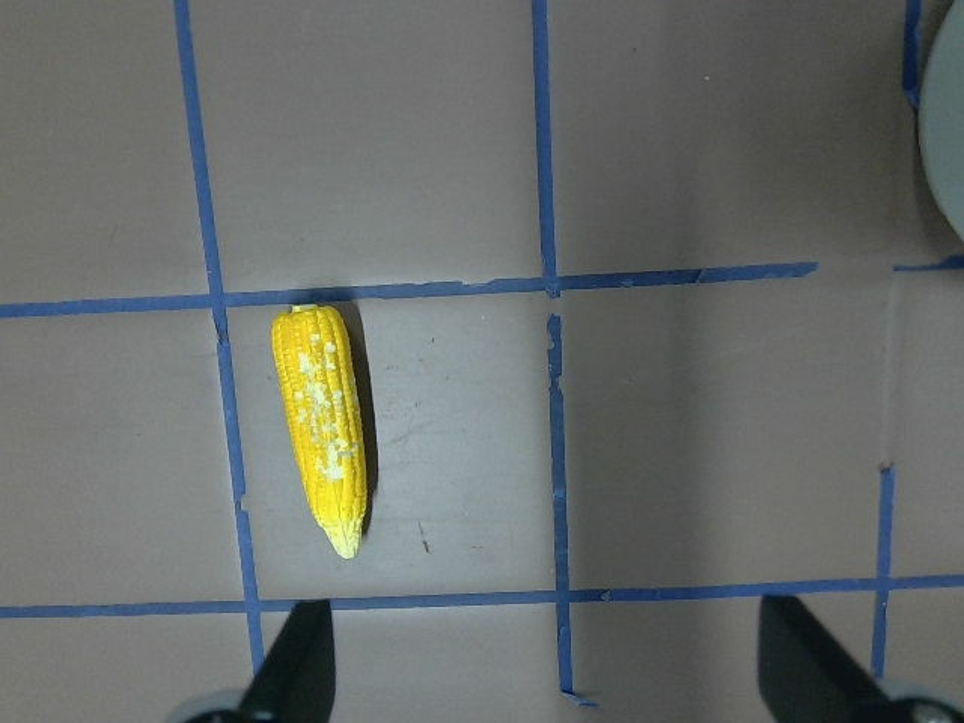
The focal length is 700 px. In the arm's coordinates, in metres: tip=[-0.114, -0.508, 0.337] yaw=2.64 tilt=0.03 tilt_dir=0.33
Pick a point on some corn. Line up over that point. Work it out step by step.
Corn: at (309, 338)
Where the gripper would land: (516, 379)
Gap right in the image ≈ -0.134 m
Gap up in the image ≈ 0.037 m
Image right, in the arm's axes = (cos(yaw), sin(yaw)) = (cos(2.64), sin(2.64)) = (-0.877, 0.481)
Image up, in the arm's axes = (-sin(yaw), cos(yaw)) = (-0.481, -0.877)
Move = gap right × image right + gap up × image up = -0.134 × (-0.877, 0.481) + 0.037 × (-0.481, -0.877) = (0.100, -0.097) m
Target = tip + move = (-0.114, -0.508) + (0.100, -0.097) = (-0.014, -0.605) m
Length of the move = √(0.100² + (-0.097)²) = 0.139 m
Already lined up (within 0.02 m)? 0.139 ≥ 0.02, so no
